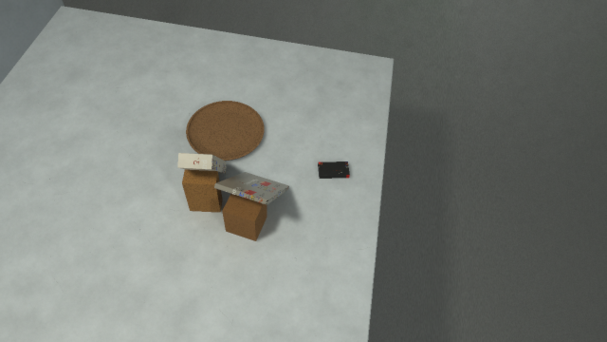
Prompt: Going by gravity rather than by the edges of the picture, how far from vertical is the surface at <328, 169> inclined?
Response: approximately 90 deg

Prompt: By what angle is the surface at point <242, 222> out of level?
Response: approximately 89 deg

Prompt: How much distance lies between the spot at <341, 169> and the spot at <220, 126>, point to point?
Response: approximately 29.7 cm

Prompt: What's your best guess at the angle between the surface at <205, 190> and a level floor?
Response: approximately 90 deg

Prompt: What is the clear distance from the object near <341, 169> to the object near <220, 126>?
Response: approximately 13.7 cm

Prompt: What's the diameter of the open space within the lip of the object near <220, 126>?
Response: approximately 16.6 cm

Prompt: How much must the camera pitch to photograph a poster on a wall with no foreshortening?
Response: approximately 55 deg

